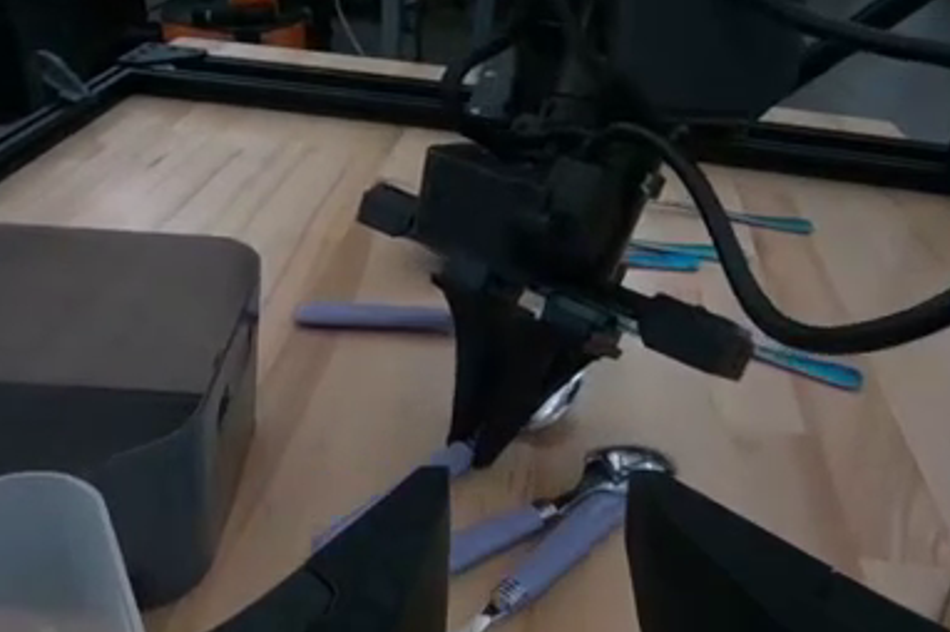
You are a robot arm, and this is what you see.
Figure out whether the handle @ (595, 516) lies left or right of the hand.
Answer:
right
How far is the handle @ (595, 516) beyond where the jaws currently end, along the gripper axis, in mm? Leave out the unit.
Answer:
203
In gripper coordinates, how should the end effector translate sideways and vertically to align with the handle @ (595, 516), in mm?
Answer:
right 40, down 117
